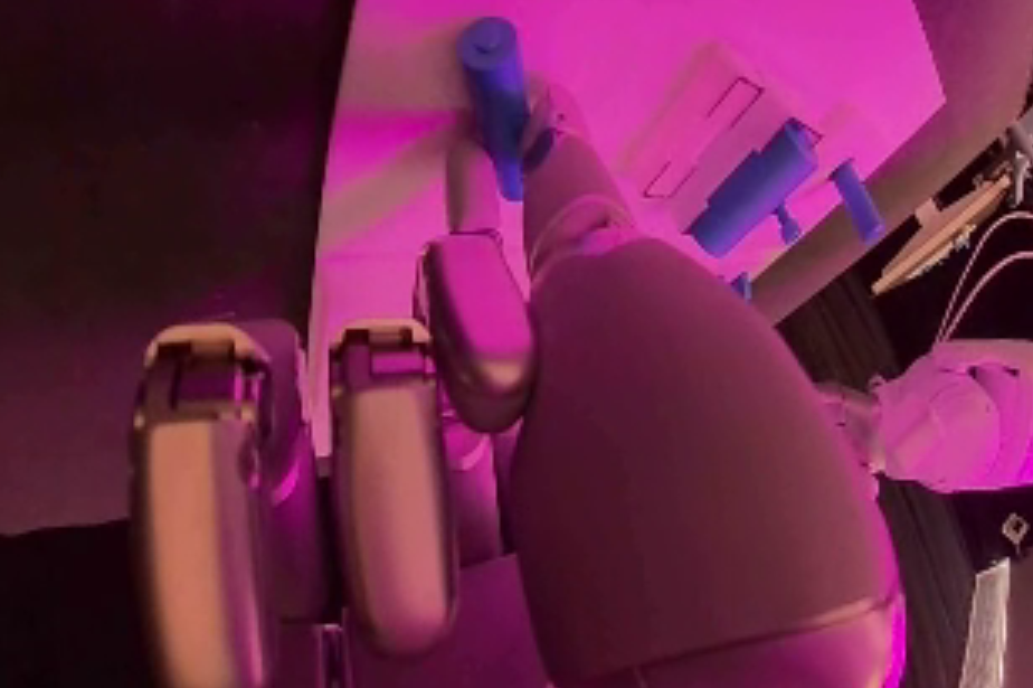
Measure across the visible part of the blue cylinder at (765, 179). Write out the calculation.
Real span ~ 6.1 cm
Opposite edges: (700, 244), (807, 138)
Span in pixels = sqrt((807 - 700)**2 + (244 - 138)**2) = 151 px
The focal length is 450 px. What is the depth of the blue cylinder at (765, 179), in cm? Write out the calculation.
Distance = focal length * real span / span in pixels = 450 * 6.1 / 151 = 18.2 cm
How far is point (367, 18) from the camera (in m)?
0.089
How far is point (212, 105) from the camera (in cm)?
8.8
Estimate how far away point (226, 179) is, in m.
0.105
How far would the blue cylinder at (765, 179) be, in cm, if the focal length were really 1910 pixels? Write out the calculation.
Distance = focal length * real span / span in pixels = 1910 * 6.1 / 151 = 77.2 cm
